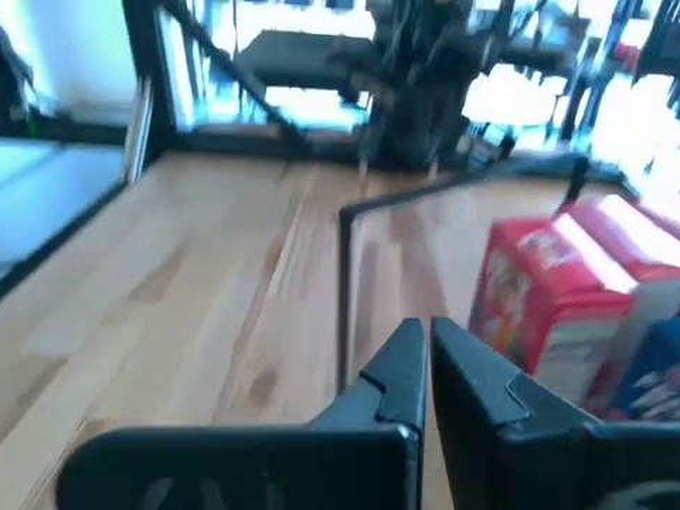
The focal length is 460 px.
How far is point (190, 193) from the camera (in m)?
0.602
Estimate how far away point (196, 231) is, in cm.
52.7
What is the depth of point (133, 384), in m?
0.343
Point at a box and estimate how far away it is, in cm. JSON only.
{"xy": [554, 288], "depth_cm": 20.9}
